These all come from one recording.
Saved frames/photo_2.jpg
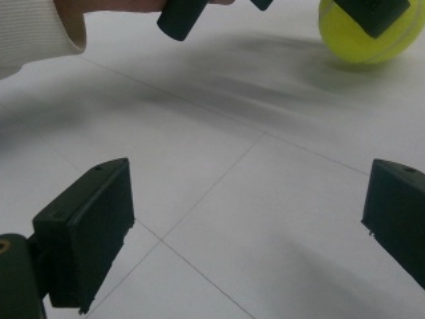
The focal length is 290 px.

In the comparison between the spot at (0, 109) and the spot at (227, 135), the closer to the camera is the spot at (227, 135).
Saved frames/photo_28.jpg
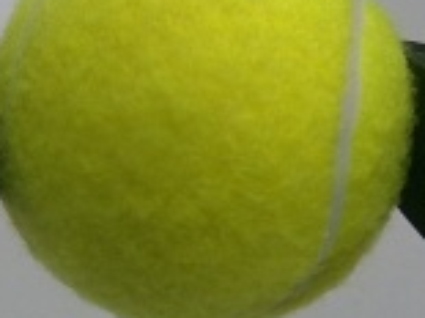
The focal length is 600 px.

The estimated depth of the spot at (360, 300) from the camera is 10 inches.
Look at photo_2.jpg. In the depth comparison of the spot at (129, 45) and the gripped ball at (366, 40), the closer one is the gripped ball at (366, 40).
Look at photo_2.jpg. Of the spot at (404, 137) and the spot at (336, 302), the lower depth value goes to the spot at (336, 302).
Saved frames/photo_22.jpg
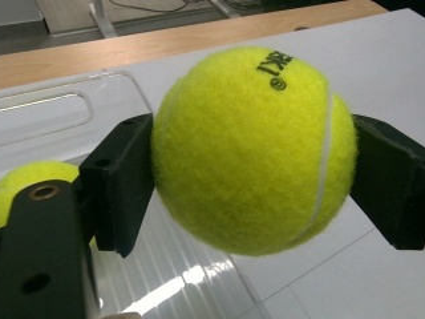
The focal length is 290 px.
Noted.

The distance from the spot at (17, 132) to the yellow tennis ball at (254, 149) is 11 inches.
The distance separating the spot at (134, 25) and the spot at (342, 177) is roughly 77 inches.
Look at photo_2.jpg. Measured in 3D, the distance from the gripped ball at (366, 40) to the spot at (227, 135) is 4 inches.
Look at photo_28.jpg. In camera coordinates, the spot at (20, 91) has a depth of 3 inches.
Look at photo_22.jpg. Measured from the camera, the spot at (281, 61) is 3 inches away.
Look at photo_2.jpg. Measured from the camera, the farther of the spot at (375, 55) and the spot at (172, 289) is the spot at (375, 55).
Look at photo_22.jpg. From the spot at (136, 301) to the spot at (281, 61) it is 7 inches.
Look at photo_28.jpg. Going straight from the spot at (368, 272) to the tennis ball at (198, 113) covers 8 inches.
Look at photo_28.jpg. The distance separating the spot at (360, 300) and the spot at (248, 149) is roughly 8 inches.
